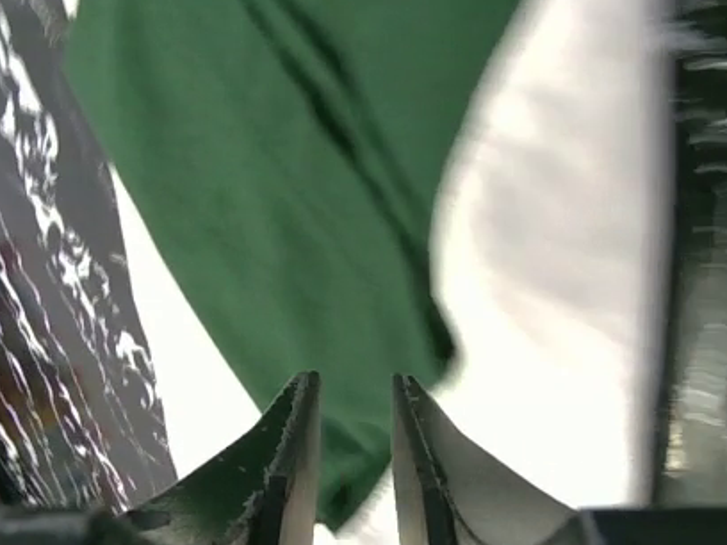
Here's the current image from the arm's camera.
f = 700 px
Query: How far is the fingertip position from the dark green t-shirt seen at 289,27? In cm, please. Roughly is fine. Say it as you would aloud.
Result: twelve centimetres
